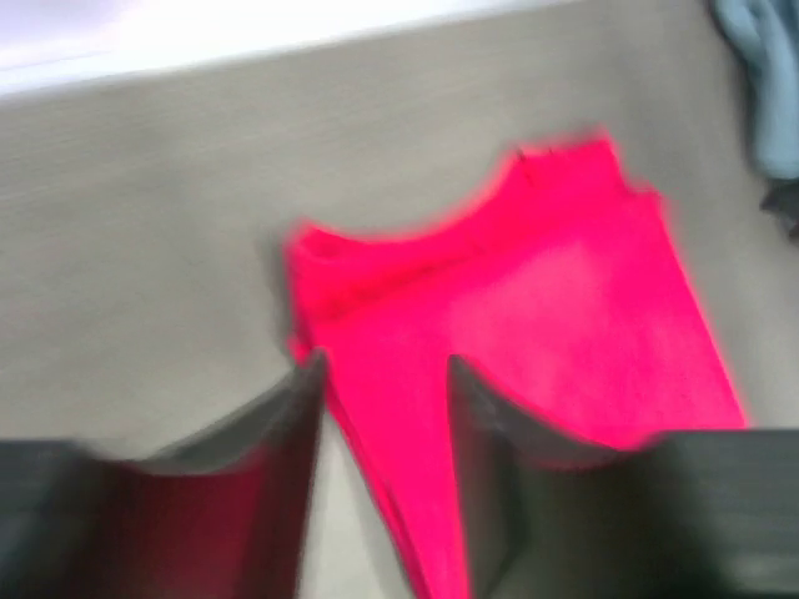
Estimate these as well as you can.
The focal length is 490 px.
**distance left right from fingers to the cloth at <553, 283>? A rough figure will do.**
Right by 10 cm.

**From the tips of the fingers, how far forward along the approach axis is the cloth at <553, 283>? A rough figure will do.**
About 11 cm.

